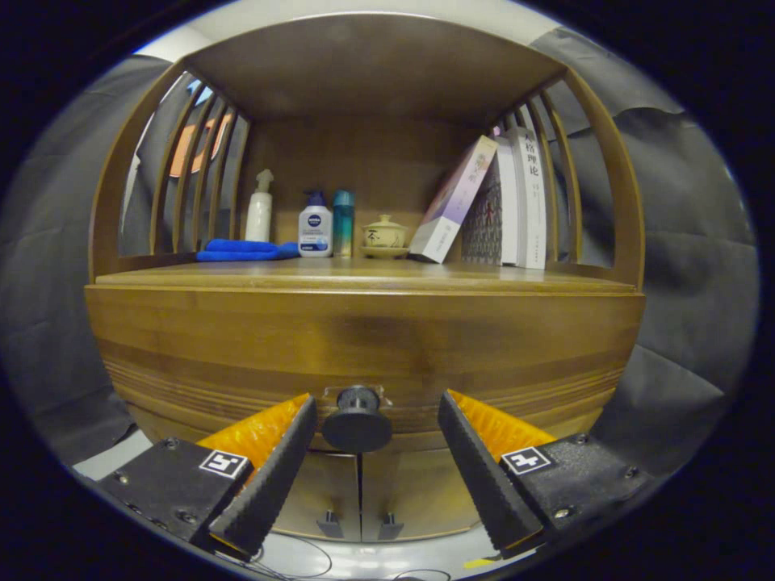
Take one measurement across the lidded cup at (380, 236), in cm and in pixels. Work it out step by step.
Real size ~ 7.4 cm
Edges: (363, 236), (408, 236)
Size in pixels = 408 - 363 = 45 px
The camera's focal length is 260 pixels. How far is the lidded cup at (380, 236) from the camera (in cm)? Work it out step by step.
Distance from the camera = focal length * real size / size in pixels = 260 * 7.4 / 45 = 42.8 cm
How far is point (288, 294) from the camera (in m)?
0.141
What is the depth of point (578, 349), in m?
0.157
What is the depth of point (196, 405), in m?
0.149
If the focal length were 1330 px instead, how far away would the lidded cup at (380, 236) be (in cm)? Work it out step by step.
Distance from the camera = focal length * real size / size in pixels = 1330 * 7.4 / 45 = 218.7 cm
